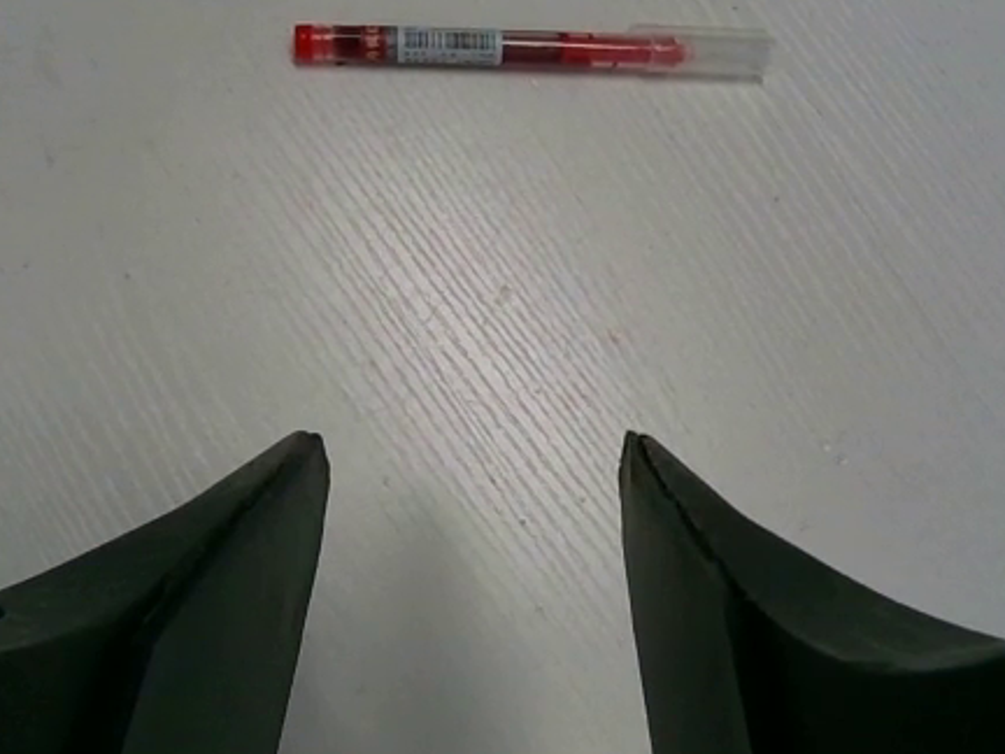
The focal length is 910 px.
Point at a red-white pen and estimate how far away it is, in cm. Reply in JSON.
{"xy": [692, 52], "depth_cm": 27.1}
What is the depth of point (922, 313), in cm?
27.6
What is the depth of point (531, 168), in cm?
26.3
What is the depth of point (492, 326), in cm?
25.3
